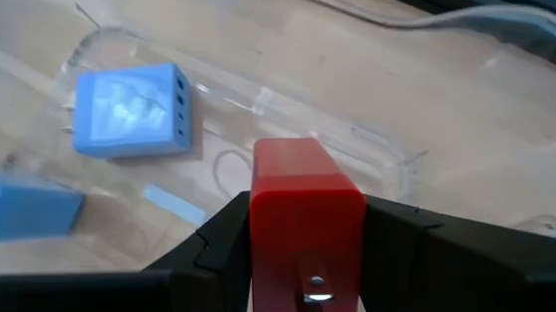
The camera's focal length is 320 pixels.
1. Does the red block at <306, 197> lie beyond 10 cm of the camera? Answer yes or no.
no
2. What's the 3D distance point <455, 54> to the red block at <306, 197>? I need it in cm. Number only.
16.8
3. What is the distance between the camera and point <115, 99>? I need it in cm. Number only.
16.7
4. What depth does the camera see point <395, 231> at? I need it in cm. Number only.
7.0
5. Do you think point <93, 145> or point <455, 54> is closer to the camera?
point <93, 145>
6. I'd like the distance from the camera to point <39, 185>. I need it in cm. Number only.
16.7
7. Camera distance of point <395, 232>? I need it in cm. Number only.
6.9
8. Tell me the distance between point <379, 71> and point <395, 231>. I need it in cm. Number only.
14.5
